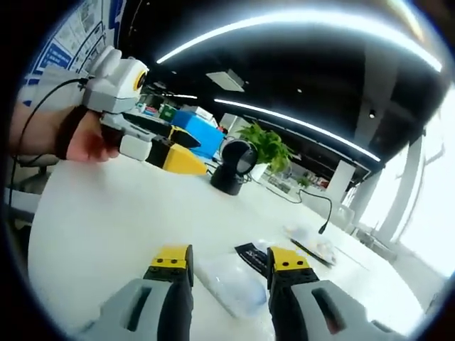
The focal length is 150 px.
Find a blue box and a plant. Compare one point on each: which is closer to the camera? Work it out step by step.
Blue box: pixel (210, 138), depth ≈ 67.2 cm
Plant: pixel (274, 153), depth ≈ 81.6 cm
Comparison: 67.2 < 81.6
Closer: blue box
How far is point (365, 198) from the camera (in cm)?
333.9
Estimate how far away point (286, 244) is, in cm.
25.2
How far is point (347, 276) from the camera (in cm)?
19.8
